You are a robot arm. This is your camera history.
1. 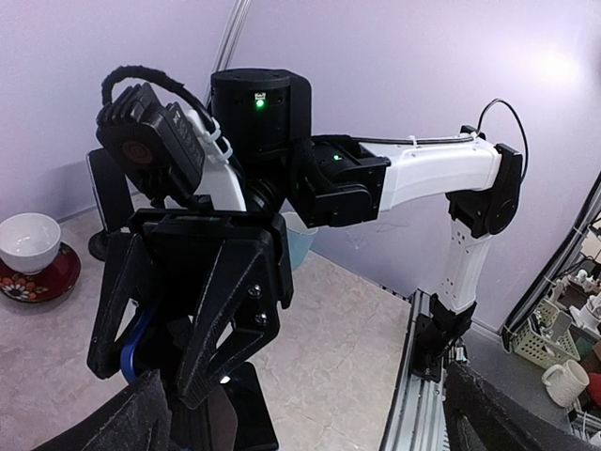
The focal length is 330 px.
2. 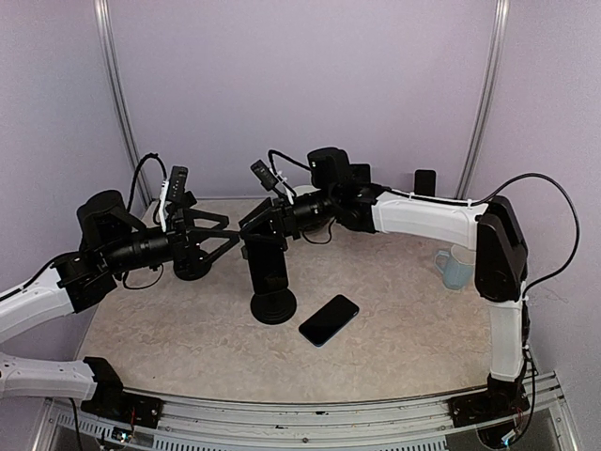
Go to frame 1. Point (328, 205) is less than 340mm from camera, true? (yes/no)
Yes.
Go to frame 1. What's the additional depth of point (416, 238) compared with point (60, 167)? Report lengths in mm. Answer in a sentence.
The offset in depth of point (416, 238) relative to point (60, 167) is 277mm.
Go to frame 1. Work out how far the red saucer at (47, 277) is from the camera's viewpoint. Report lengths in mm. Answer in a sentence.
The estimated depth of the red saucer at (47, 277) from the camera is 423mm.
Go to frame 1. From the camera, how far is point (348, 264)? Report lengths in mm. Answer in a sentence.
Point (348, 264) appears at a camera distance of 893mm.
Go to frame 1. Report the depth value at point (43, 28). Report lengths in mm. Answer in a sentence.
Point (43, 28) sits 348mm from the camera.
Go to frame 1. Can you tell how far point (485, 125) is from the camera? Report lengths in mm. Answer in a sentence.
Seen from the camera, point (485, 125) lies at a depth of 648mm.
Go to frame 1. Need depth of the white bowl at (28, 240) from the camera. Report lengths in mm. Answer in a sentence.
From the lens, the white bowl at (28, 240) is about 426mm away.
